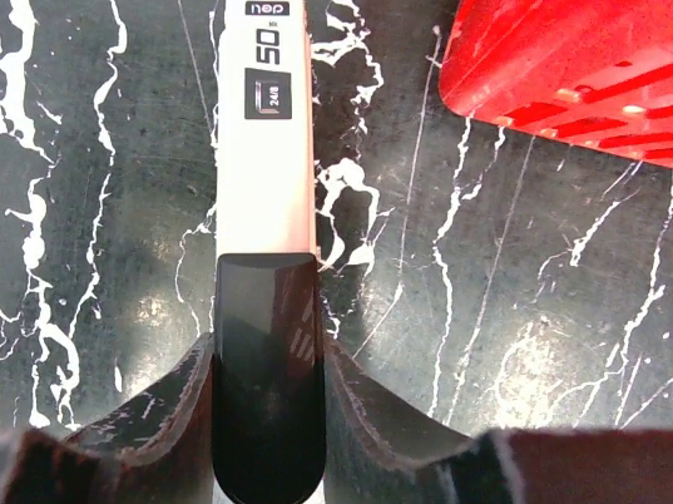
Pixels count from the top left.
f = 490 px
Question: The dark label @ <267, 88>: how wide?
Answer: 1.2 centimetres

